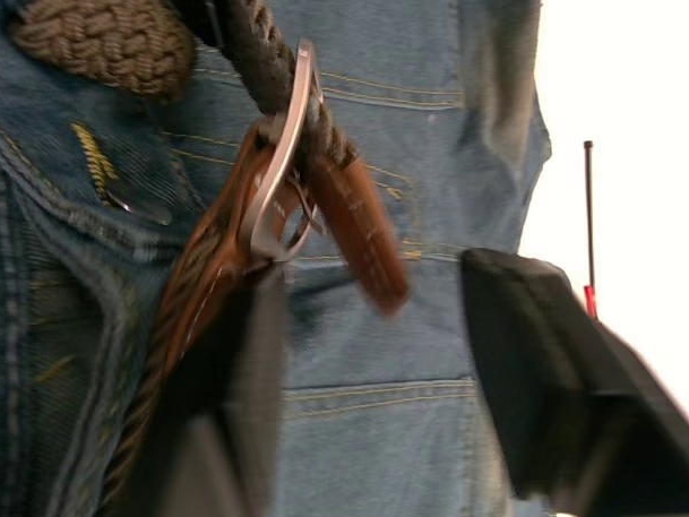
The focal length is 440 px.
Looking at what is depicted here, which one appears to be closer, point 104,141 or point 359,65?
point 104,141

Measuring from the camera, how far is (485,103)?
0.280 m

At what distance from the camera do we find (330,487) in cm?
17.0

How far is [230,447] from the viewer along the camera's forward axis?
0.062 metres

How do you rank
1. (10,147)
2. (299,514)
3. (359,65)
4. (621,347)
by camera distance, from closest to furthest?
(621,347) < (10,147) < (299,514) < (359,65)

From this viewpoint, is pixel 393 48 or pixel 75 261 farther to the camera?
pixel 393 48

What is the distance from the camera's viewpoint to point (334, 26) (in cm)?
18.5

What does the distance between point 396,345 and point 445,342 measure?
0.142 ft

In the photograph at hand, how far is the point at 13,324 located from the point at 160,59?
68 millimetres

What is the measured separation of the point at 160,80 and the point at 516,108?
24.3 centimetres

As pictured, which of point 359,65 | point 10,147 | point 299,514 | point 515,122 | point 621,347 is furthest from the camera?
point 515,122

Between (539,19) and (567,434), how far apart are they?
11.27 inches

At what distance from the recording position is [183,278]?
0.098m

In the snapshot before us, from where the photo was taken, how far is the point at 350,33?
0.634 ft

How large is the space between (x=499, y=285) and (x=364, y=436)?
132mm

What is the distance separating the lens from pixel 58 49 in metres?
0.098

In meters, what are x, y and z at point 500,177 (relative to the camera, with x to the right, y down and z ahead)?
(0.102, -0.053, 0.286)

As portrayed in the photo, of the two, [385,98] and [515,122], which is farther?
[515,122]

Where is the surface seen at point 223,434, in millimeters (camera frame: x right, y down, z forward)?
(-17, 25, 62)

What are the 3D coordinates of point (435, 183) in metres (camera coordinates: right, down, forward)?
(0.050, -0.041, 0.242)

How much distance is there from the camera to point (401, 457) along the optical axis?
0.679 ft

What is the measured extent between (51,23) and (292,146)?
59 mm

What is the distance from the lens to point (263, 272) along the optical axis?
0.099m
